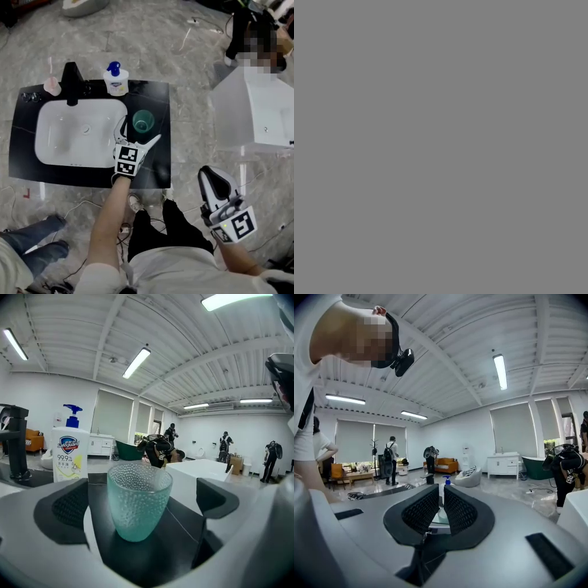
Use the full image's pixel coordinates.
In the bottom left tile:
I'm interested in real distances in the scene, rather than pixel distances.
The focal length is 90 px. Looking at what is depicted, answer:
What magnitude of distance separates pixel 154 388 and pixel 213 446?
3.81 m

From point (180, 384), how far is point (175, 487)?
9.897ft

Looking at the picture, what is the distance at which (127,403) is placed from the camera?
3.42m

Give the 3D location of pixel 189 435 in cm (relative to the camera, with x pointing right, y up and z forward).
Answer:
(246.9, 31.2, 477.4)

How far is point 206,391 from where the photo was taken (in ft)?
8.38

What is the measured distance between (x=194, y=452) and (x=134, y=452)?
3495mm

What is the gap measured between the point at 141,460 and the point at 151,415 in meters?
2.28

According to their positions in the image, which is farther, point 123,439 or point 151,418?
point 151,418

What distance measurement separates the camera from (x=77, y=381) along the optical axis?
211.3cm

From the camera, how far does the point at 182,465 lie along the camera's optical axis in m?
1.18

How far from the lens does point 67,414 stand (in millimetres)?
2140

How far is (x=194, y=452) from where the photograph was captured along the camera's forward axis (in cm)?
450.2

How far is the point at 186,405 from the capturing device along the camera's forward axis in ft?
13.12

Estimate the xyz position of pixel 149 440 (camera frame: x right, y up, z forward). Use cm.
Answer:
(6.5, 0.6, 177.1)

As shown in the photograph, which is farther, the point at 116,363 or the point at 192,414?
the point at 192,414

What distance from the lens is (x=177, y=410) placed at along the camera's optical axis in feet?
15.46

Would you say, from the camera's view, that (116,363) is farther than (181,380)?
No
